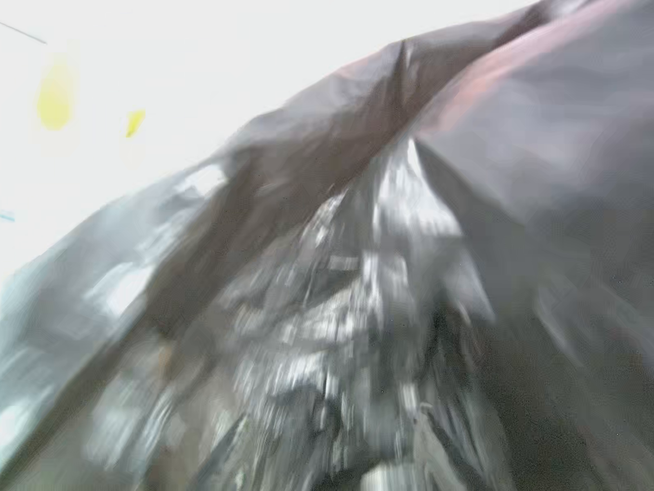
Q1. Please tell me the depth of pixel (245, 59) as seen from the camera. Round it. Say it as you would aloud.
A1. Twenty-eight centimetres

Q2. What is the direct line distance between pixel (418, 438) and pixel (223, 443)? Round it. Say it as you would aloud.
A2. Six centimetres

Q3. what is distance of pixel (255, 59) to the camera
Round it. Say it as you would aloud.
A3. Twenty-seven centimetres

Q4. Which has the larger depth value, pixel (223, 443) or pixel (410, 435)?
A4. Pixel (410, 435)

